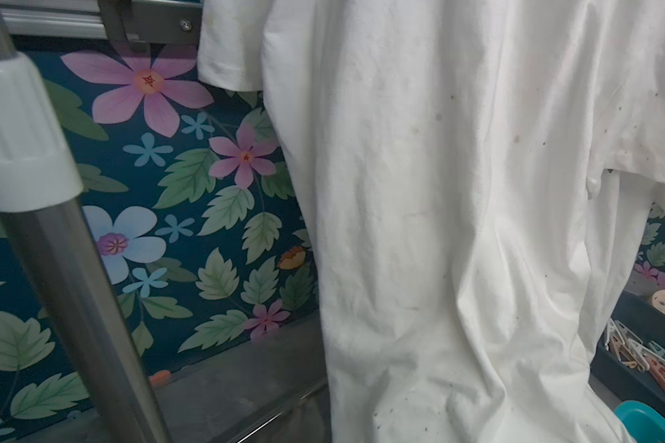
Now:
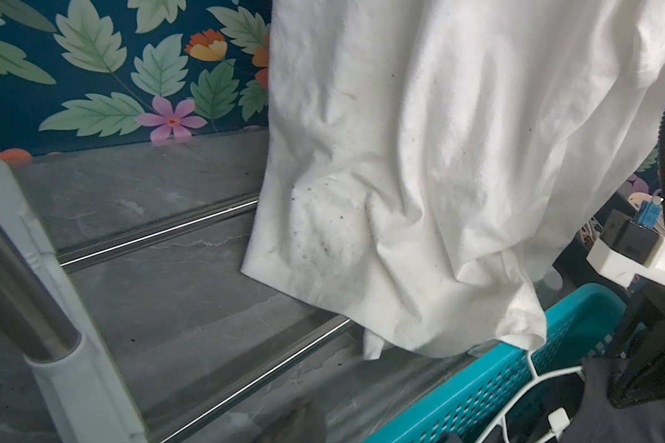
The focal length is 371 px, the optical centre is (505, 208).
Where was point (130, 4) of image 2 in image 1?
[244, 247]
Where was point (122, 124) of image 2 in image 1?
[231, 332]
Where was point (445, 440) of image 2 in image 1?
out of view
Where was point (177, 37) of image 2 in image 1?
[272, 259]
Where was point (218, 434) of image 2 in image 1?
out of view
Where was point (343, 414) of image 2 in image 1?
out of view
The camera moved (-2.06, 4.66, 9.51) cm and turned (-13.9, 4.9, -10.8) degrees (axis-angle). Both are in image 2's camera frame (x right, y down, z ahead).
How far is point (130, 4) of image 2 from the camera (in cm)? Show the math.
Match in image 1: (244, 247)
Lens distortion: small, but non-square pixels can throw off triangulation
Depth by eye ≈ 34.9 cm
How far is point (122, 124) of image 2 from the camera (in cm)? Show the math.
Match in image 1: (231, 332)
Lens distortion: small, but non-square pixels can throw off triangulation
Depth by eye ≈ 40.2 cm
